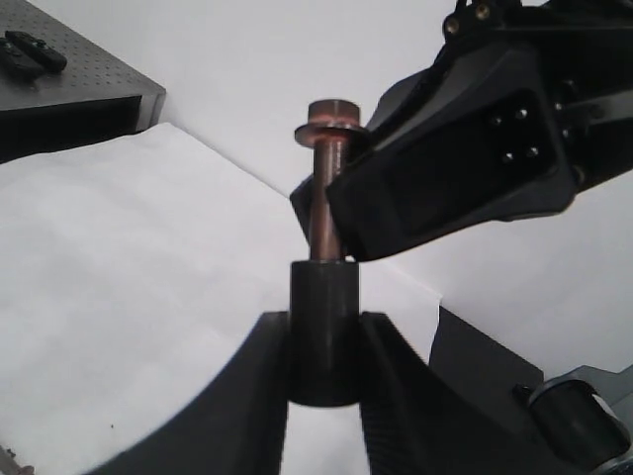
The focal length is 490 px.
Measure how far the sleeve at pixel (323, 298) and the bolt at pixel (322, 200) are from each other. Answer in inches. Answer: About 1.0 in
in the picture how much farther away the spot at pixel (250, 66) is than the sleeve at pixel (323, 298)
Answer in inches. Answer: About 27.2 in
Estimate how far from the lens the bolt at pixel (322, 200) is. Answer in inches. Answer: About 4.8 in
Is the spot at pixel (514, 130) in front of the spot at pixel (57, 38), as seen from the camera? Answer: Yes
